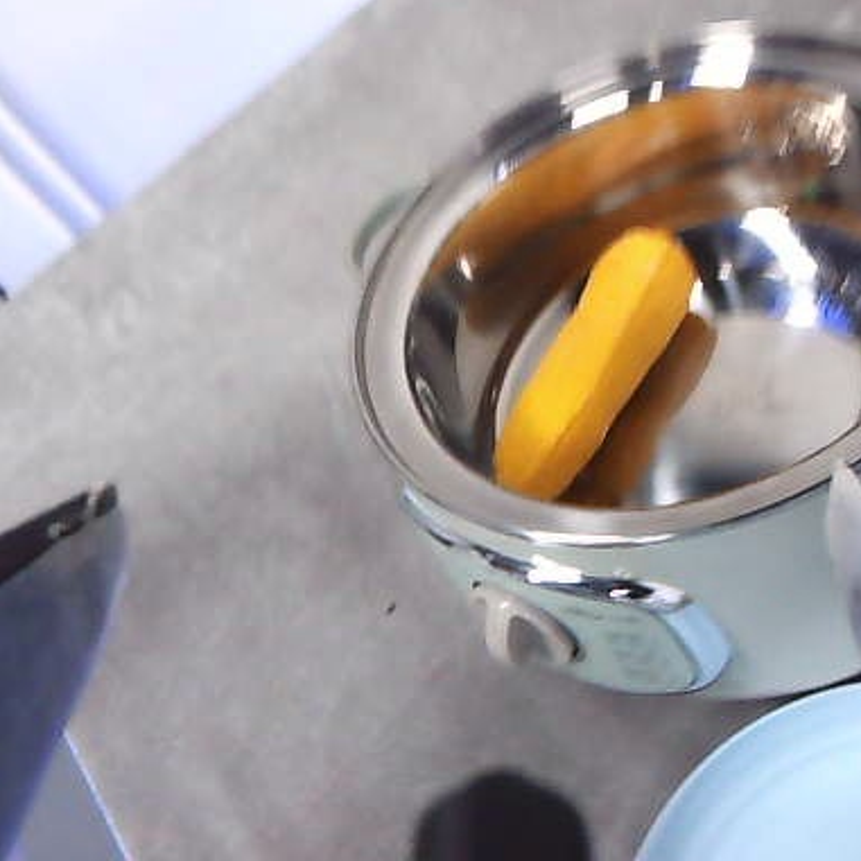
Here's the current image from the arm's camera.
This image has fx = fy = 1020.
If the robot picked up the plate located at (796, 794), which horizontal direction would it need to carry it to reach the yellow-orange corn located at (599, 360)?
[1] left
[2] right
1

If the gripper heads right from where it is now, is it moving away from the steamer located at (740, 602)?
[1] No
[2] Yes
1

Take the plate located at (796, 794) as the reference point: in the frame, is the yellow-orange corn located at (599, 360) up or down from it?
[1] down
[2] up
2

